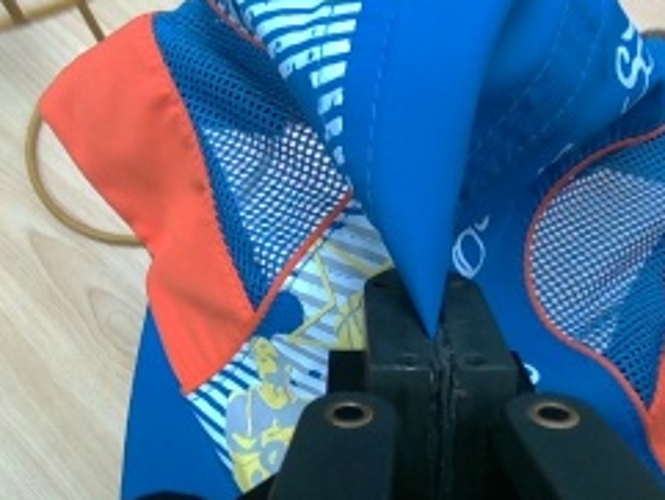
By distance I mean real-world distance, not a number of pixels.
Please compute the straight-line distance between the spot at (630, 244) and the spot at (580, 457).
Answer:
~8.5 cm
Camera distance of the spot at (580, 457)?
Answer:
~6.1 cm
The spot at (498, 167) closer than 19 cm to the lens? (Y/N)
Answer:
Y
Tell me if the spot at (630, 244) is beyond 6 cm from the camera. (Y/N)
Answer:
Y
Check whether the spot at (255, 178) lies at a greater depth than the spot at (533, 81). (Y/N)
Answer:
Y
Could you estimate how far the spot at (335, 114) is from the camera?
Answer:
~9.6 cm
